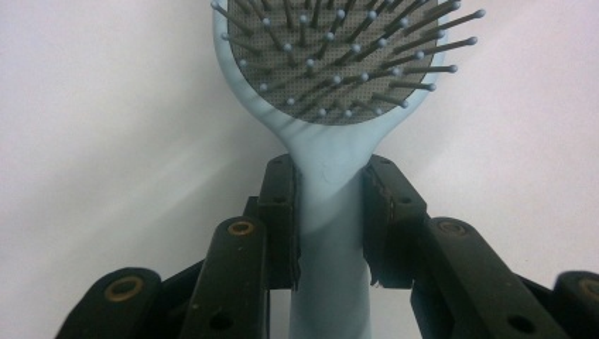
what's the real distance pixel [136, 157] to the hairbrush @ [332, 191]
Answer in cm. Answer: 11.1 centimeters.
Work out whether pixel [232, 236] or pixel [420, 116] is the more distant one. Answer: Pixel [420, 116].
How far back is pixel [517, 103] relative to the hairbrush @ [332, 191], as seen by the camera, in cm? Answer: 7.4 centimeters.
